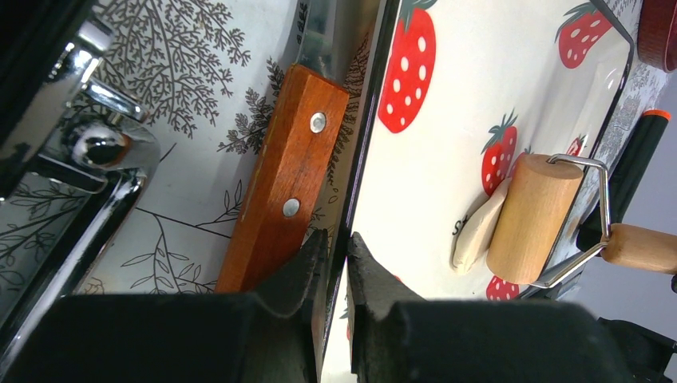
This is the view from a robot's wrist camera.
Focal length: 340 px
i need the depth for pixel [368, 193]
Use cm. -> 16.5 centimetres
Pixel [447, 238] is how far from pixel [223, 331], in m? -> 0.220 metres
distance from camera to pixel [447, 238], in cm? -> 23.5 centimetres
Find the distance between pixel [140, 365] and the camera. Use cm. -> 3.0 centimetres
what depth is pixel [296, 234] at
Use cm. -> 12.5 centimetres
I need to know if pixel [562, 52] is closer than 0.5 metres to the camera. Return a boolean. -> true
